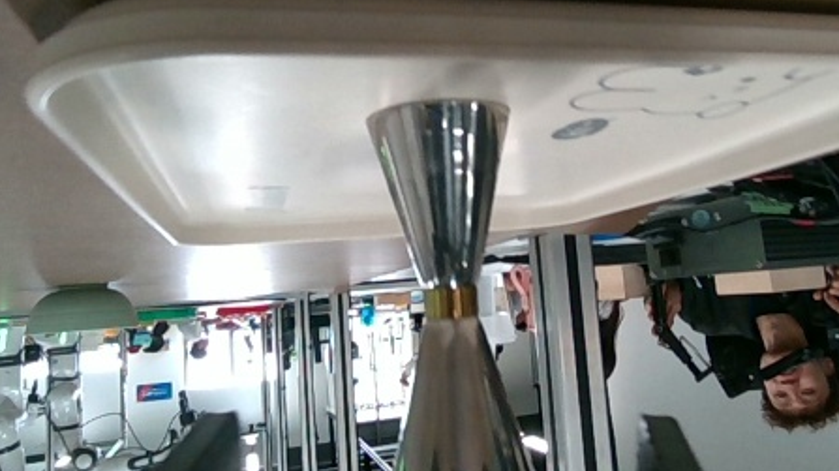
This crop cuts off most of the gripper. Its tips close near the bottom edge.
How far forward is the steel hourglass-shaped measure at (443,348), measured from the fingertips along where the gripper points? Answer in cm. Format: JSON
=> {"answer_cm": 3.2}
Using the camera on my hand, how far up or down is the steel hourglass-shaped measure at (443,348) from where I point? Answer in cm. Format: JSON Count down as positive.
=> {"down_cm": -1.7}
